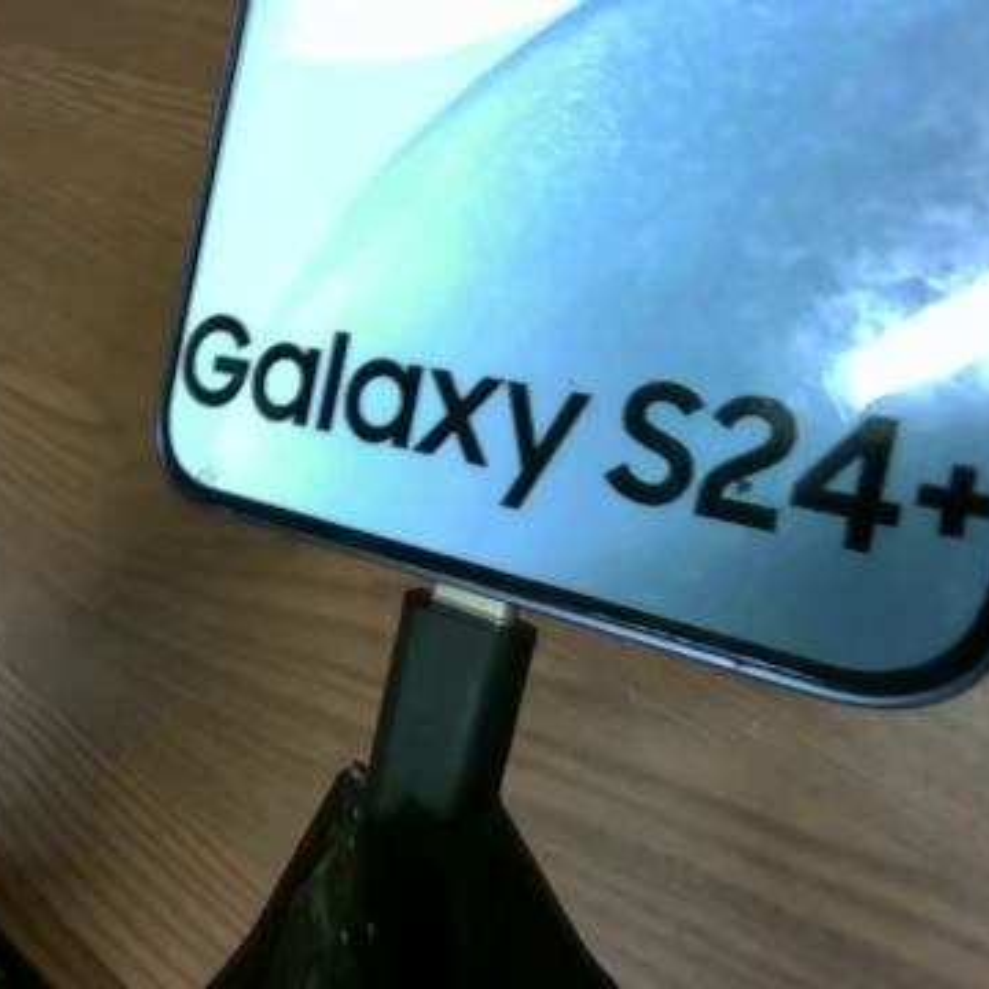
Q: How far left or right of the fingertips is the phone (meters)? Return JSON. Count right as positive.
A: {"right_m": 0.017}
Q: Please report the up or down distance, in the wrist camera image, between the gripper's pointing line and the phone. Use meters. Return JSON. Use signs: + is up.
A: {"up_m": 0.059}
